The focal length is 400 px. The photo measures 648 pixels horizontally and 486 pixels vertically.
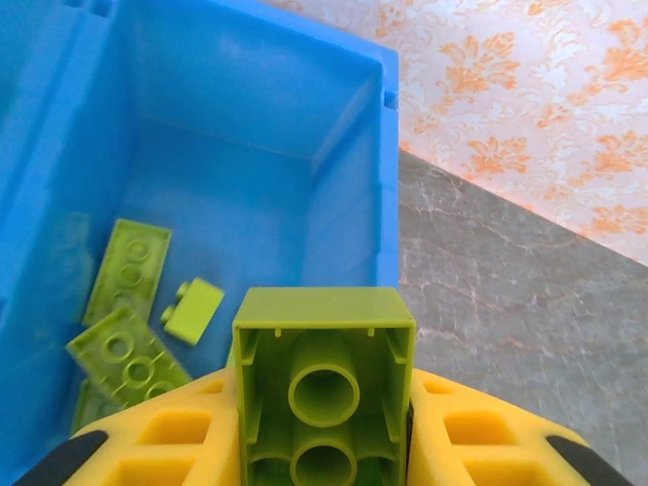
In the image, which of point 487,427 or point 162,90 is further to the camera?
point 162,90

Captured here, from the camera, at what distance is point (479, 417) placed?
0.07 meters

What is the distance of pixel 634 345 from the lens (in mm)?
379

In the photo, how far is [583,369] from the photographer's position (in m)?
0.35

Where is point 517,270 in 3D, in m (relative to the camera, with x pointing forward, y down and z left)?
(0.358, 0.024, -0.180)

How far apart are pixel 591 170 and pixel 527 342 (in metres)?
0.15

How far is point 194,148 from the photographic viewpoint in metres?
0.28

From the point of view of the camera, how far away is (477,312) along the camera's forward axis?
32.8 centimetres

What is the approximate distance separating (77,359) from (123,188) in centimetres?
11.1

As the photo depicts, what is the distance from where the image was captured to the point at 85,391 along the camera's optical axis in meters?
0.20

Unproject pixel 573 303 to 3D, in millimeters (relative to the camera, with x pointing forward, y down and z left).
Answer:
(369, 55, -238)

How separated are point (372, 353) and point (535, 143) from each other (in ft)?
1.03

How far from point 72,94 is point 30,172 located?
3.7cm

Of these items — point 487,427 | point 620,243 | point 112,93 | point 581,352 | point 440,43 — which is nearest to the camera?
point 487,427

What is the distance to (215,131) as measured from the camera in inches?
11.26

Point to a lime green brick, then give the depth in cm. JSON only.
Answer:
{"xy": [325, 385], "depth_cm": 8.0}

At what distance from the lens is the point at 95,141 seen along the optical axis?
0.595 feet

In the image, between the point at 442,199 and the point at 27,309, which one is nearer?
the point at 27,309
